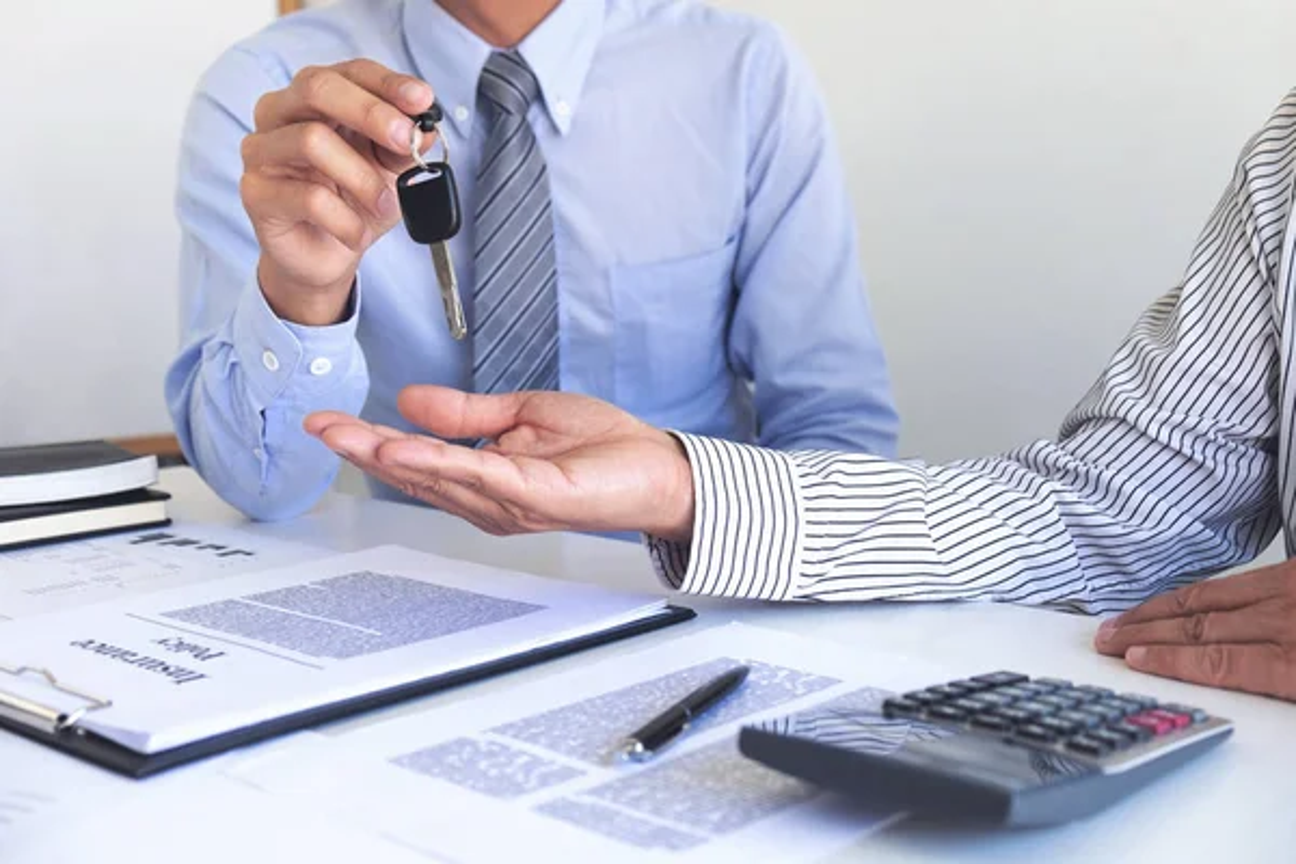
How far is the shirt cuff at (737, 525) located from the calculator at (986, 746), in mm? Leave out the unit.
285
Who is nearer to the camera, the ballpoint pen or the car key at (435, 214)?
ballpoint pen
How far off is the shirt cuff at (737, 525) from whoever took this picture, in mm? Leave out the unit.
1115
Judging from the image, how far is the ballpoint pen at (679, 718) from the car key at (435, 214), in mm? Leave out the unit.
333
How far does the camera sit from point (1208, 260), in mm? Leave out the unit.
1231
